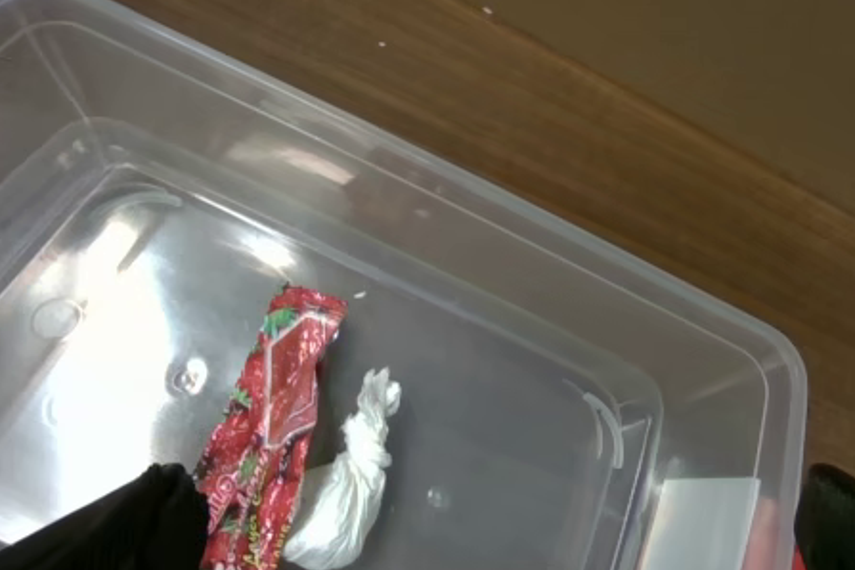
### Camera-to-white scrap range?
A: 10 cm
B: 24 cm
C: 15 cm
B

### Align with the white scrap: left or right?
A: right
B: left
B

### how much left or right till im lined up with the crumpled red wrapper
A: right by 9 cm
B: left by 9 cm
B

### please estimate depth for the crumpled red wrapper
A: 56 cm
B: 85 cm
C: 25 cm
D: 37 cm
C

